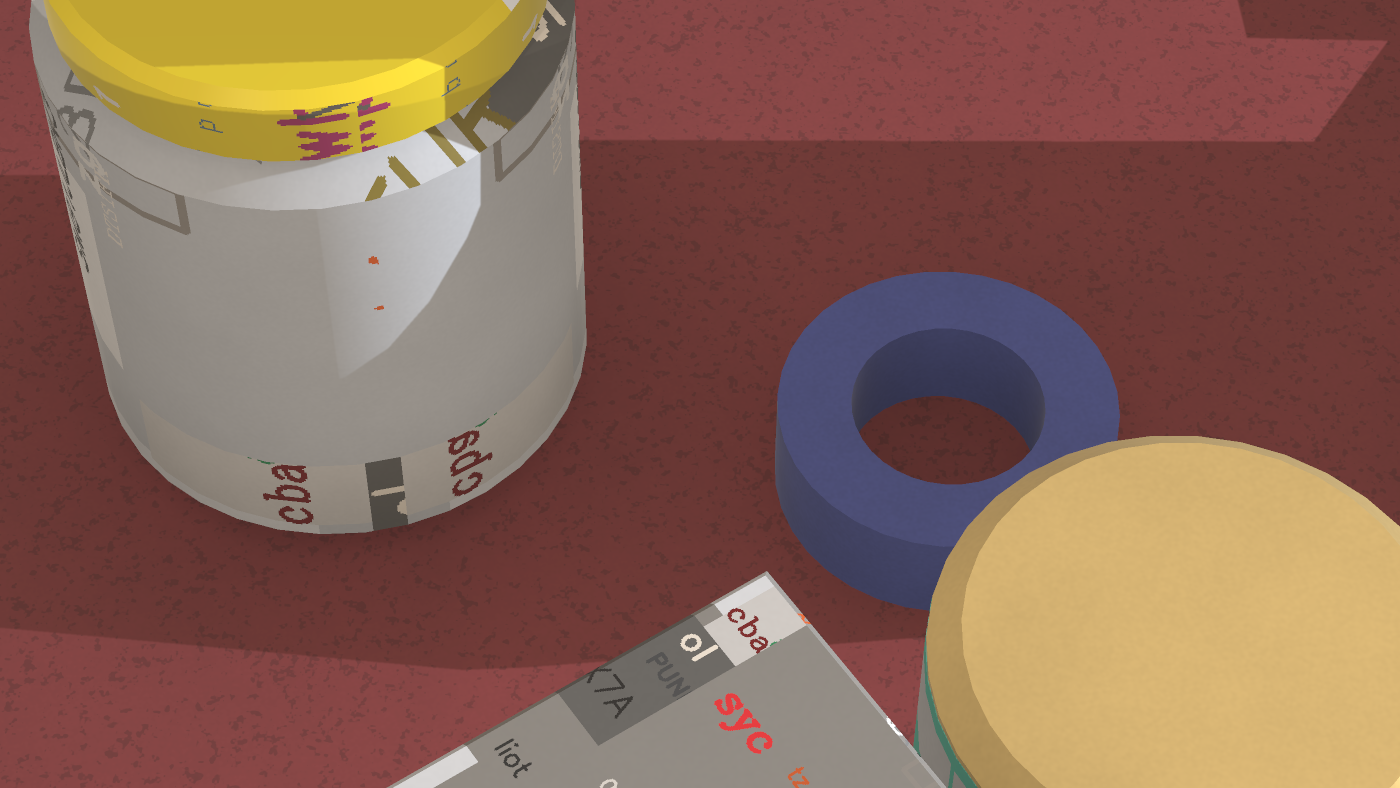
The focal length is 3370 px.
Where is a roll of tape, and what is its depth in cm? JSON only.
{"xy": [905, 360], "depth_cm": 56.9}
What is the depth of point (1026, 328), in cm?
56.4
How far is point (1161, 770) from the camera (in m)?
0.40
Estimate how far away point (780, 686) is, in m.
0.36
